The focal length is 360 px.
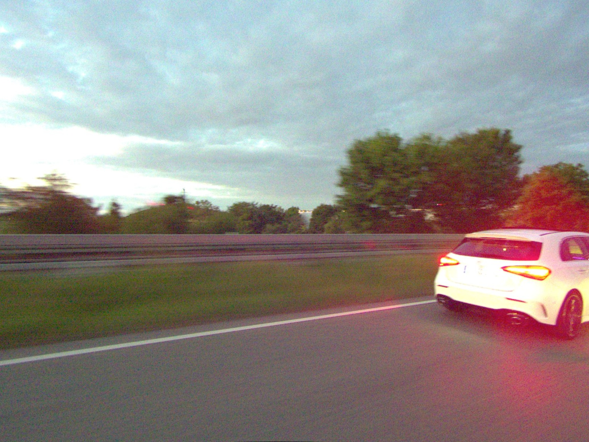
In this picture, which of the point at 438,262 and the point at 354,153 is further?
the point at 354,153

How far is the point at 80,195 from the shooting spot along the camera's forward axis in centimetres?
1826

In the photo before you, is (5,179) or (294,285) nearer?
(294,285)

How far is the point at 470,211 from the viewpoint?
3478 cm

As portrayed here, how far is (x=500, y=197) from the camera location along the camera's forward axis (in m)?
34.8

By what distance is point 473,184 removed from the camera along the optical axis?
33.0m

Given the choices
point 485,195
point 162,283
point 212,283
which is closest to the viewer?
point 162,283

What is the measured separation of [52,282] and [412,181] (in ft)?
80.8

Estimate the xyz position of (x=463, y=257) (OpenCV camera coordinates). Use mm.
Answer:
(2156, 450, 4713)

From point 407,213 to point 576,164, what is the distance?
100 feet

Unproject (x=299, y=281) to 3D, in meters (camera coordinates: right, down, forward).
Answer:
(0.08, 1.03, 6.46)

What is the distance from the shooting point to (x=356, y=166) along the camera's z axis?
1146 inches

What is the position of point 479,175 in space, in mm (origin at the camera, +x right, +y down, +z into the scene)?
(16646, -3950, 33342)

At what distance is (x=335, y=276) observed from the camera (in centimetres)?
851

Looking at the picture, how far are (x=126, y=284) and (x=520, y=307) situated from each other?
575 cm

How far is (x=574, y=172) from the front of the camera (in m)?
44.9

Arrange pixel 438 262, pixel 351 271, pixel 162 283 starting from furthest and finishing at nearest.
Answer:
1. pixel 351 271
2. pixel 162 283
3. pixel 438 262

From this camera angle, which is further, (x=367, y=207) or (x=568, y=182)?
(x=568, y=182)

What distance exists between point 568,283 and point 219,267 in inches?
241

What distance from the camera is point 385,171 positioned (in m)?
29.0

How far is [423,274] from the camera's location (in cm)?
485

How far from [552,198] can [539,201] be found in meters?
1.56

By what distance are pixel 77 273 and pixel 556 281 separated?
24.8 feet
